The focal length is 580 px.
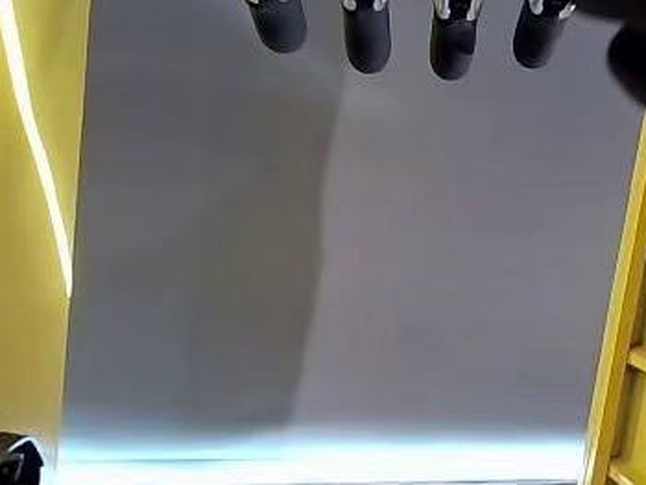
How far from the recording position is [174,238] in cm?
85.7

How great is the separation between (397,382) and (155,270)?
1.318 ft

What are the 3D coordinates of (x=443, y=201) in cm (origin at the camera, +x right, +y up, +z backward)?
(18.9, 6.5, -87.8)

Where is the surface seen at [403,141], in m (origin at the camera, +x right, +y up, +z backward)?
(0.122, 0.155, -0.863)

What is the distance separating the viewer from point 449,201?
87.9 centimetres

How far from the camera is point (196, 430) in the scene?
88.9 centimetres

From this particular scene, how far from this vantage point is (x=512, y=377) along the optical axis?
921mm

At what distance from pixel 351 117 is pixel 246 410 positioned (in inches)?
18.52

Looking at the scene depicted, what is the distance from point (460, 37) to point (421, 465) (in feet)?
2.87

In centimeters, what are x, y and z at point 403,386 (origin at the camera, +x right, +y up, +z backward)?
(12.9, -23.2, -91.0)

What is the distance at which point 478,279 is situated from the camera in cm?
89.7

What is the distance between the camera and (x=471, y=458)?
0.93m

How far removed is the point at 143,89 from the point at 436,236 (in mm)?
467

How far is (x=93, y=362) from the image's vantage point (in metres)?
0.86

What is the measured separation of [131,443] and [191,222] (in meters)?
0.34

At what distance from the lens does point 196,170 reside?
2.784 ft

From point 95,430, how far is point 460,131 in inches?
27.27

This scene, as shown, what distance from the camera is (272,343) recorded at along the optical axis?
884 mm
